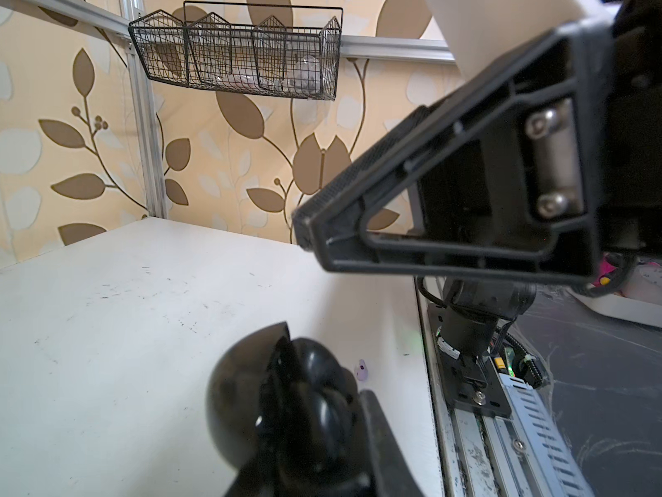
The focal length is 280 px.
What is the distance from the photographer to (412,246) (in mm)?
81

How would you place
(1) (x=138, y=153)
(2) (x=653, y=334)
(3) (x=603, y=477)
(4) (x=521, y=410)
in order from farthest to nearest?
(1) (x=138, y=153) → (2) (x=653, y=334) → (4) (x=521, y=410) → (3) (x=603, y=477)

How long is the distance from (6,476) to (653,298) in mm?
895

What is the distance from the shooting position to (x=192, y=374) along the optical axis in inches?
12.55

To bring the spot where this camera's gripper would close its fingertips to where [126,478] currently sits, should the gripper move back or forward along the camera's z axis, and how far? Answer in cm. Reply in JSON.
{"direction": "forward", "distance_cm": 12.9}

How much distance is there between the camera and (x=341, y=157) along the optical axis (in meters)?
0.664

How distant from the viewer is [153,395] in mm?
291

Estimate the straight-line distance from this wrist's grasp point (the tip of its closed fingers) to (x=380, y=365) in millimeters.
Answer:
294

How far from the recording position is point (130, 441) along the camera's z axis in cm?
24.9

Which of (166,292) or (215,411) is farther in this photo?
(166,292)

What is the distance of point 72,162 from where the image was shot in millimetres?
573

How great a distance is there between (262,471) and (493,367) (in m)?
0.396

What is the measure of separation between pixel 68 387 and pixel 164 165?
629 millimetres

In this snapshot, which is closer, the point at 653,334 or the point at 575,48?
the point at 575,48

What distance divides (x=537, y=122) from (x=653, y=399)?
0.500 m

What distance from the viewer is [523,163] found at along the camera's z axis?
0.081 m

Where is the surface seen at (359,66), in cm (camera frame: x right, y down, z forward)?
(6.0, -36.4, 59.3)

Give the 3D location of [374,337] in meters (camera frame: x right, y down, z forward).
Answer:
(0.064, 0.123, 0.414)

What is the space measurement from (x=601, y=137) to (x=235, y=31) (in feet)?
2.232

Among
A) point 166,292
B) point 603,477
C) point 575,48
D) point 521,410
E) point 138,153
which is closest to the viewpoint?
point 575,48

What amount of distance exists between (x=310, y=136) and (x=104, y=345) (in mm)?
540

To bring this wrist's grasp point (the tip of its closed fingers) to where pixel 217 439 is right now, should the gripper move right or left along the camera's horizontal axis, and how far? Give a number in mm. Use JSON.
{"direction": "left", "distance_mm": 27}

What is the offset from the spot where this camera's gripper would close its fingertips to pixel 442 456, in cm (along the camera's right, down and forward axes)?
(11.2, 14.0, 18.0)

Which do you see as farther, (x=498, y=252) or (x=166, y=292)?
(x=166, y=292)

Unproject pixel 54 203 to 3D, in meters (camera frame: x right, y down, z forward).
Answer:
(-0.561, -0.085, 0.549)

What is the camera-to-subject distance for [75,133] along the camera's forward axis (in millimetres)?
569

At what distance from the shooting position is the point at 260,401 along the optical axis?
6.6 centimetres
